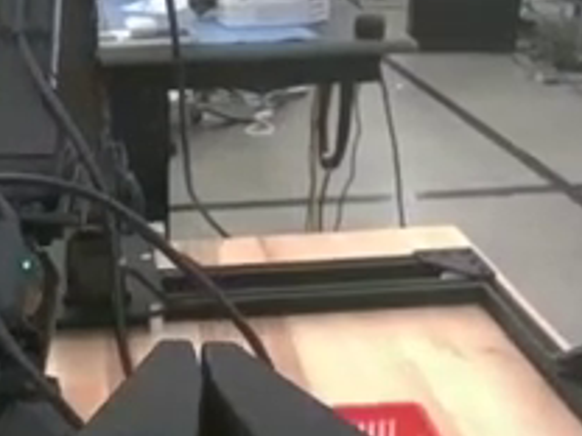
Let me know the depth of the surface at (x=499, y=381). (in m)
0.782 meters
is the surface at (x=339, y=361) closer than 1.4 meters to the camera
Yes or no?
yes
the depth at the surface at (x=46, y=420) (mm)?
451 millimeters
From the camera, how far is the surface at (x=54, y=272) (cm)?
50.7 centimeters
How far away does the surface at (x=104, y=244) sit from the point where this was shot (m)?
0.810 meters
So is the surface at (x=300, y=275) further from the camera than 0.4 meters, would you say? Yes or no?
yes
